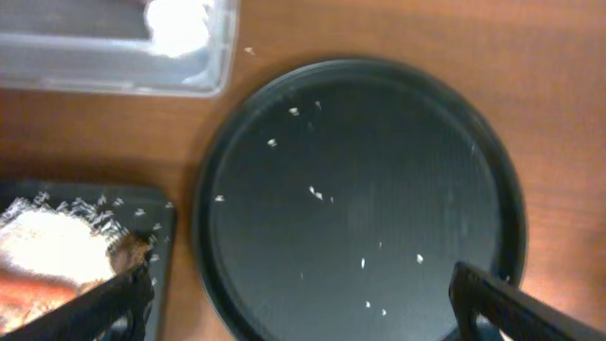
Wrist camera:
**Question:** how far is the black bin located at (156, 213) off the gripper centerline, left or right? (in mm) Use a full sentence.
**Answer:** The lateral move that lines the hand up with the black bin located at (156, 213) is 157 mm to the left.

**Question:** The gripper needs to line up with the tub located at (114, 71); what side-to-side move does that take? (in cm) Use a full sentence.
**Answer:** The left/right displacement of the tub located at (114, 71) relative to the tool tip is 22.4 cm to the left.

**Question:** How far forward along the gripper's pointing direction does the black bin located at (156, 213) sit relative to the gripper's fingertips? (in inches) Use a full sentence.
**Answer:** Projected onto the approach axis, the distance from the fingertips to the black bin located at (156, 213) comes to 8.0 in.

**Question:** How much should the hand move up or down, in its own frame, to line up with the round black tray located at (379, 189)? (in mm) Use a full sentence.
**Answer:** The up/down move of the end effector in its own frame that lines it up with the round black tray located at (379, 189) is 102 mm down.

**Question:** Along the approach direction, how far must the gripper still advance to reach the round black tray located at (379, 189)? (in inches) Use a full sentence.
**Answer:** The approach depth from the fingertips to the round black tray located at (379, 189) is about 9.3 in.

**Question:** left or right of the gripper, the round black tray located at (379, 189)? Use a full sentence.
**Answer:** Relative to my fingers, the round black tray located at (379, 189) is on my right.

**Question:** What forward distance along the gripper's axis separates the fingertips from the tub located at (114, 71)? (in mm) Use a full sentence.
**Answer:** The approach-axis offset between the TCP and the tub located at (114, 71) is 302 mm.

